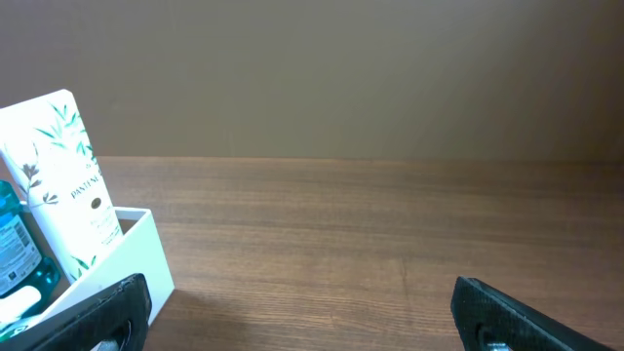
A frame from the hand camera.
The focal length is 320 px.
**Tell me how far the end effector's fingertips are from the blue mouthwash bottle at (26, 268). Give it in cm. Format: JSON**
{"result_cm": 34.5}

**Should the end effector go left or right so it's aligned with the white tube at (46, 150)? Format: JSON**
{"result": "left"}

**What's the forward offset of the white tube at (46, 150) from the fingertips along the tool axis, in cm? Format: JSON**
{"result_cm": 13.1}

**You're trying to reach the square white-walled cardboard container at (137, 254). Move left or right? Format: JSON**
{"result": "left"}

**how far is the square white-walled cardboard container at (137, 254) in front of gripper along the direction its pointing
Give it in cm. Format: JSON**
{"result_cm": 14.8}

